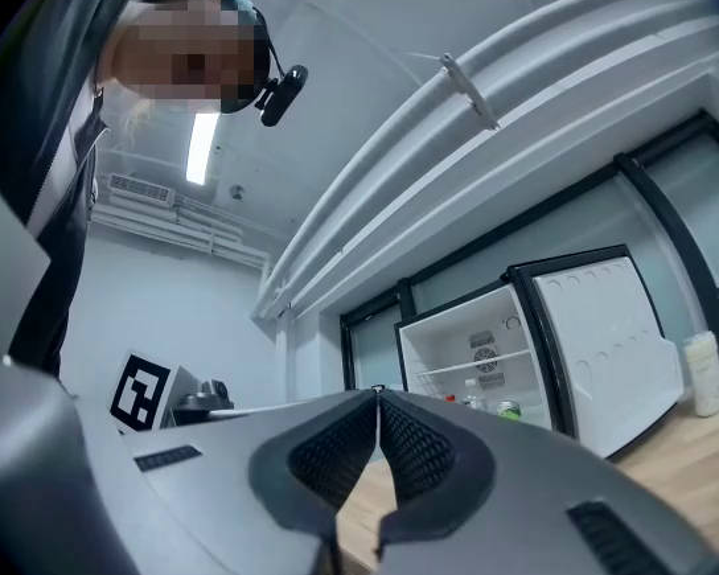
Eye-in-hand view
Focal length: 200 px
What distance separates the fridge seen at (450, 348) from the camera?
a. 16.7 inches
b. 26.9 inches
b
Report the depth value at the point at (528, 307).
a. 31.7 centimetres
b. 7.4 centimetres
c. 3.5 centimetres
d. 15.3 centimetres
a
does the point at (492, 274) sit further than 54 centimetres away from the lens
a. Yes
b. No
a
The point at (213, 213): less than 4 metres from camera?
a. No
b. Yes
b
